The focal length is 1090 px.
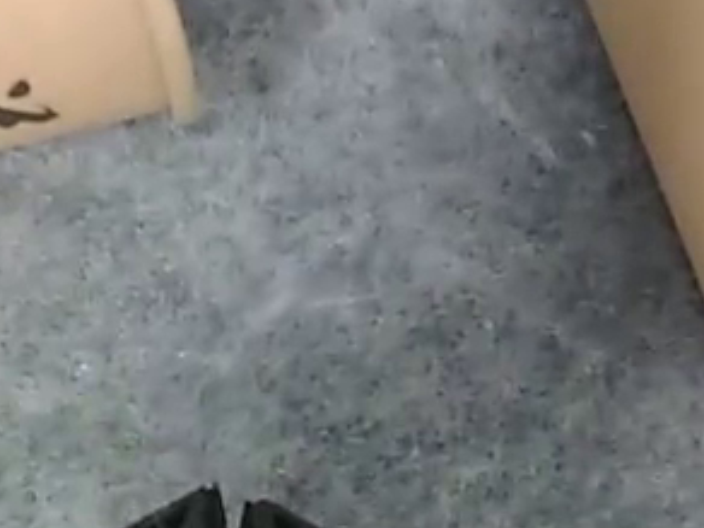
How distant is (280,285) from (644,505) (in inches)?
2.77

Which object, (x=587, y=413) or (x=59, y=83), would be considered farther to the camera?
(x=587, y=413)

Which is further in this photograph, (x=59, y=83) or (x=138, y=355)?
(x=138, y=355)

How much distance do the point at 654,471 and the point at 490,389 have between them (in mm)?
31

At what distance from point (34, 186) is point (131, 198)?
1.5cm

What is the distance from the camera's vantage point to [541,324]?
0.598ft

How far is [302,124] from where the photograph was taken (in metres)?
0.178

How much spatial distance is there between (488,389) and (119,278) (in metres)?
0.062

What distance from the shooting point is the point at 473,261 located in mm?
181

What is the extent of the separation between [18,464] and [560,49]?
111mm

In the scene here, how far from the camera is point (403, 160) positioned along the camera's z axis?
181mm

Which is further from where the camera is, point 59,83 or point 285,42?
point 285,42

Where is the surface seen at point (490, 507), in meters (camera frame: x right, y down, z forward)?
(0.022, 0.039, 0.176)

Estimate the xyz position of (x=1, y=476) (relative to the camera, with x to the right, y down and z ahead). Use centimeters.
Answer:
(-5.3, 3.2, 16.0)

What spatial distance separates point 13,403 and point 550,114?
9.9cm

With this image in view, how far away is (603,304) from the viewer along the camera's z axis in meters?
0.185

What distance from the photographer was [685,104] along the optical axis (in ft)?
0.502

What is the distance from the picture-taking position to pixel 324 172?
0.178 metres

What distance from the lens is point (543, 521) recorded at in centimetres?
17.8

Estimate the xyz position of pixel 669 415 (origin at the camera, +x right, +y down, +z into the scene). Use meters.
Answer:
(0.053, 0.025, 0.185)

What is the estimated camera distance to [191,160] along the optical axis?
0.174 m
